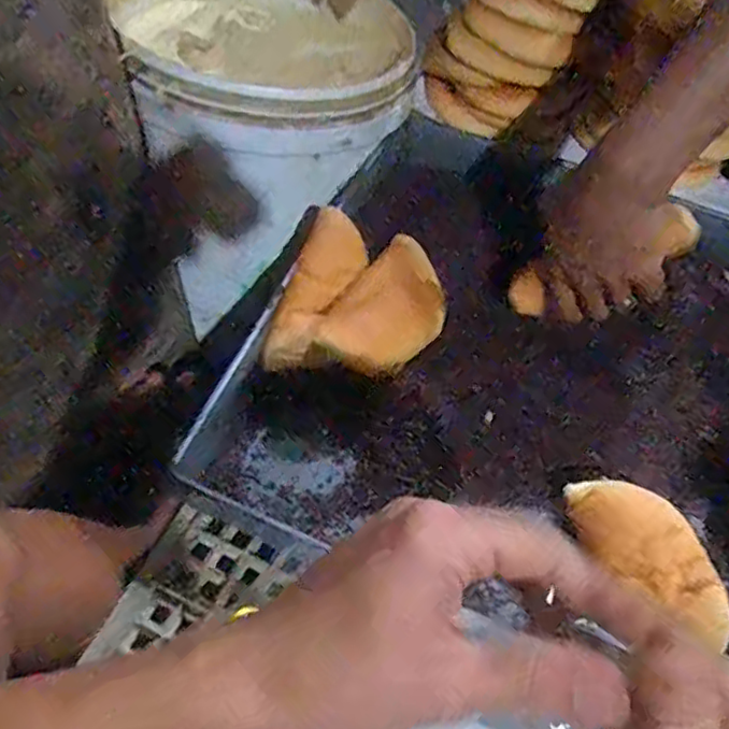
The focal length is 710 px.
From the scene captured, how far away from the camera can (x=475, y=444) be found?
1.883 feet

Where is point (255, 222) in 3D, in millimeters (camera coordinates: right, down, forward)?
(-106, -138, 684)

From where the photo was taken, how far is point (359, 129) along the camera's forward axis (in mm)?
651

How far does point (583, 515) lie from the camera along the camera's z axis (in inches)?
20.44

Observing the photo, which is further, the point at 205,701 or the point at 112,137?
the point at 112,137

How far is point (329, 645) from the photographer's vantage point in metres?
0.222

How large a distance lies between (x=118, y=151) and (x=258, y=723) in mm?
471

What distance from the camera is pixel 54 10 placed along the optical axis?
439 mm

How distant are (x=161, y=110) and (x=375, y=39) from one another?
0.320 meters

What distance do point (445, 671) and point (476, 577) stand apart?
30mm

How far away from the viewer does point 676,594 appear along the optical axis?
0.486 metres

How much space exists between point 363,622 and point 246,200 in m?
0.517

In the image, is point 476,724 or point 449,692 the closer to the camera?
point 449,692

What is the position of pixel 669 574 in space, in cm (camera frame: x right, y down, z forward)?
(21.2, 14.6, 49.1)

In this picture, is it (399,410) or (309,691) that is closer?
(309,691)

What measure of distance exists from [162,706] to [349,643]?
0.208 ft

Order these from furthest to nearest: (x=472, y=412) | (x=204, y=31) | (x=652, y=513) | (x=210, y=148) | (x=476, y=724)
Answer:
(x=204, y=31) > (x=210, y=148) > (x=472, y=412) > (x=652, y=513) > (x=476, y=724)

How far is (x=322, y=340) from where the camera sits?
0.561 m

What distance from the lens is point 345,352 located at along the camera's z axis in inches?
22.43

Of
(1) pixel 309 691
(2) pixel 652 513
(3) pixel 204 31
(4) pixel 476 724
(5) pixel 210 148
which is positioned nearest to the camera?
(1) pixel 309 691

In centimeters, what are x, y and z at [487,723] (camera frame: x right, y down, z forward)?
(7.8, 22.8, 44.9)

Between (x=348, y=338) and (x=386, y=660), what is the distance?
367 millimetres

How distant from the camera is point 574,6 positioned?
0.661 m
